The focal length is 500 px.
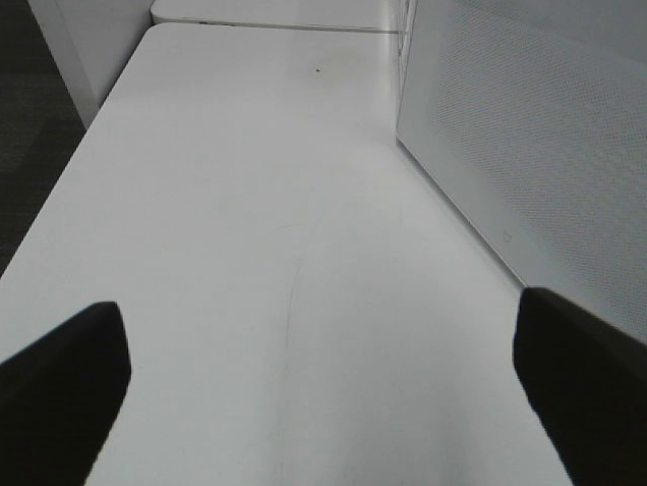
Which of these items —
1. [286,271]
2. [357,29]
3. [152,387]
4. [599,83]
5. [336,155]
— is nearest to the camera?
[599,83]

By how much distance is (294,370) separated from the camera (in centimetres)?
38.2

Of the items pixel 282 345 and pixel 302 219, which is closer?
pixel 282 345

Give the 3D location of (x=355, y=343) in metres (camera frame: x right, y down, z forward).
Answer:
(0.025, 0.078, 0.396)

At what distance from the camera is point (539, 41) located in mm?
318

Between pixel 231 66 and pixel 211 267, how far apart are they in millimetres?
312

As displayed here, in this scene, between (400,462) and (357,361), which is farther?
(357,361)

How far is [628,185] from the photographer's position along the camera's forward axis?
295 millimetres

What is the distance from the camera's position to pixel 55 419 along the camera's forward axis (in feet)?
0.306

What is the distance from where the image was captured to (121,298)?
0.421 m

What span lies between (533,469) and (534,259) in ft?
0.496

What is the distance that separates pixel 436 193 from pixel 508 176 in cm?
10.9

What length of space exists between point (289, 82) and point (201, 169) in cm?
17.7

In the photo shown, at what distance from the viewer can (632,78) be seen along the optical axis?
0.270 m

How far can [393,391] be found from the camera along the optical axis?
0.373m

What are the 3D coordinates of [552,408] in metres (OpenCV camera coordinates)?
(0.048, 0.035, 0.109)

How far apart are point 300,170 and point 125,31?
0.329m

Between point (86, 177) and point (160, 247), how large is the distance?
12.8cm

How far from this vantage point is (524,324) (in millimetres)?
119

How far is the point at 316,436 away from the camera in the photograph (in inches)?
13.91

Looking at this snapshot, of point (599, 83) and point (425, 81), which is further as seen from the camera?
point (425, 81)

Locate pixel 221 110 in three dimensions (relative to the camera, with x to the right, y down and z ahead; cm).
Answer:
(-11.9, -15.4, 57.7)

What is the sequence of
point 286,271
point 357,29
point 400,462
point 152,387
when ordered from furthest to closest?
point 357,29
point 286,271
point 152,387
point 400,462
